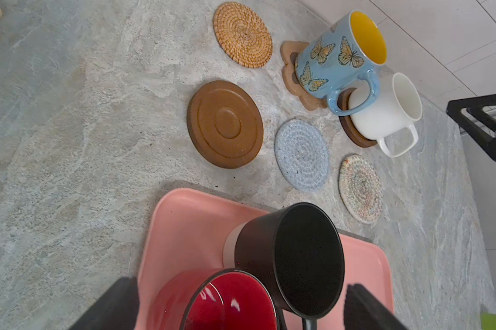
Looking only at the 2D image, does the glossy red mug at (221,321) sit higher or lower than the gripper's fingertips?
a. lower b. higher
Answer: a
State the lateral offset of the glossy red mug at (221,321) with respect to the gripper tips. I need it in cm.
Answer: left: 1.7 cm
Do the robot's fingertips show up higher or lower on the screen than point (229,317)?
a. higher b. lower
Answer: a
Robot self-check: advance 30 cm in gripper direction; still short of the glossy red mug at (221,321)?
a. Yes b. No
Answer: b
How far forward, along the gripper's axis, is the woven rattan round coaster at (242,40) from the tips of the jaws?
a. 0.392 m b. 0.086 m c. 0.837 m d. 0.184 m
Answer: a
